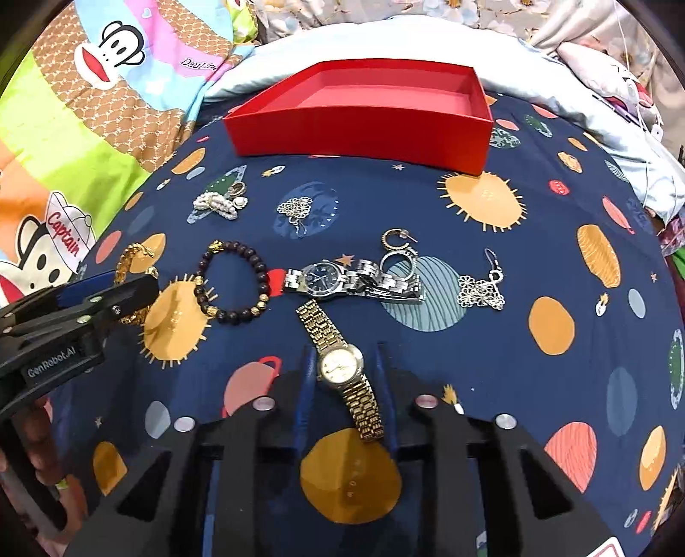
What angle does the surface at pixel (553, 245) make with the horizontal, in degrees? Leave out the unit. 0
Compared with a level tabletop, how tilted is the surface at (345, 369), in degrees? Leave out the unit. 9
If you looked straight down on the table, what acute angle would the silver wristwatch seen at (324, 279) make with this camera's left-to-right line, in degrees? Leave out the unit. 7
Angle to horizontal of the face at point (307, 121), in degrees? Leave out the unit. 90
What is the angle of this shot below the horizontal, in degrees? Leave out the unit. 57
